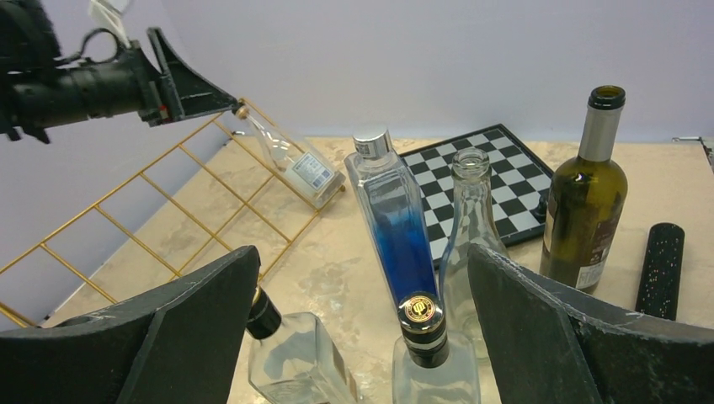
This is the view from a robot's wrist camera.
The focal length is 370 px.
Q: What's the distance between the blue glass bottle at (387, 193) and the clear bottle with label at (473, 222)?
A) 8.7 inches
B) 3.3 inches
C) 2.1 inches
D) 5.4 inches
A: B) 3.3 inches
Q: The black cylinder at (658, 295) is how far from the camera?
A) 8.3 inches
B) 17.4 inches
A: B) 17.4 inches
